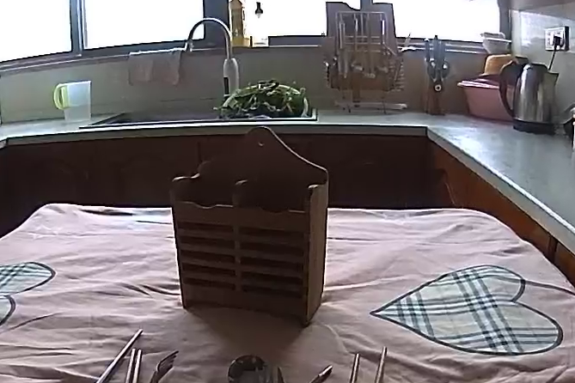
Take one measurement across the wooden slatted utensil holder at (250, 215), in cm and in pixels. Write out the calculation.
Physical size ≈ 18.7 cm
Opposite edges: (243, 307), (253, 129)
Apparent size = sqrt((253 - 243)^2 + (307 - 129)^2) = 178 px
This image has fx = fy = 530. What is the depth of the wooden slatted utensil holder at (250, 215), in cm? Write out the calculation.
Distance from the camera = focal length * physical size / apparent size = 530 * 18.7 / 178 = 55.7 cm
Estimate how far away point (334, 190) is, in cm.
163.5
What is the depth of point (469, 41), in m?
2.015
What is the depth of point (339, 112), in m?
1.844
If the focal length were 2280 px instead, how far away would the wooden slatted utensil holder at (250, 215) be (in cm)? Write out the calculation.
Distance from the camera = focal length * physical size / apparent size = 2280 * 18.7 / 178 = 239.5 cm
